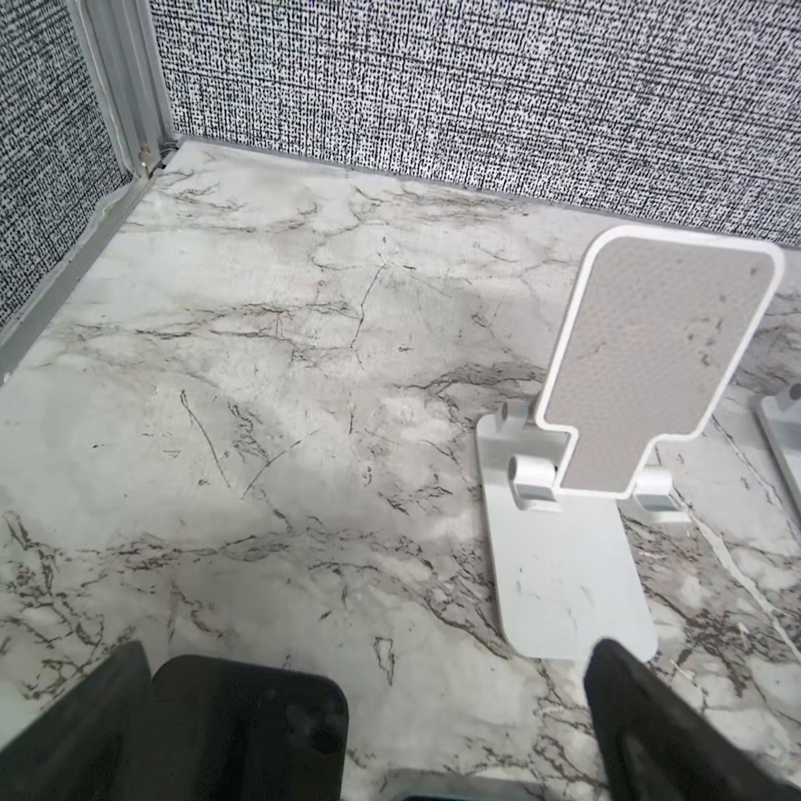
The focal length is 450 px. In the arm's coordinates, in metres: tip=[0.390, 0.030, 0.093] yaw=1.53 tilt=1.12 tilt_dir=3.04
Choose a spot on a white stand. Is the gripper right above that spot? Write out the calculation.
White stand: at (656, 346)
Going straight down, the gripper lands at: (338, 703)
Gap right in the picture ~ 0.099 m
Gap up in the picture ~ 0.089 m
Picture right, in the arm's axes = (cos(yaw), sin(yaw)) = (cos(1.53), sin(1.53)) = (0.041, 0.999)
Picture up, in the arm's axes = (-sin(yaw), cos(yaw)) = (-0.999, 0.041)
Move = gap right * picture right + gap up * picture up = 0.099 * (0.041, 0.999) + 0.089 * (-0.999, 0.041) = (-0.085, 0.103) m
New position = tip + move = (0.390, 0.030) + (-0.085, 0.103) = (0.305, 0.133) m
Length of the move = sqrt((-0.085)**2 + 0.103**2) = 0.134 m
Lined up (within 0.02 m)? 0.134 >= 0.02, so no
